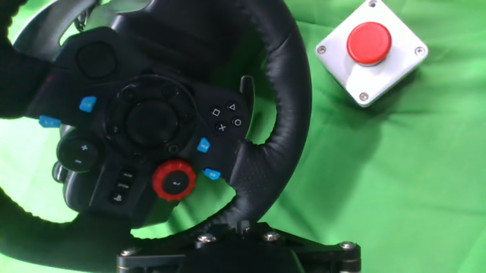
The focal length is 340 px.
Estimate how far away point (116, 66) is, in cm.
24.3
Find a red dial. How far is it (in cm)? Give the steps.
Position in the image: (175, 175)
Endpoints: (153, 180), (195, 180)
Span in pixels = 195 - 153 = 42 px
Actual span ≈ 3.4 cm
Depth = focal length * actual span / span in pixels = 340 * 3.4 / 42 = 27.5 cm
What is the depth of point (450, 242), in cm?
33.3
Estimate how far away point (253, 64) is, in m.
0.394
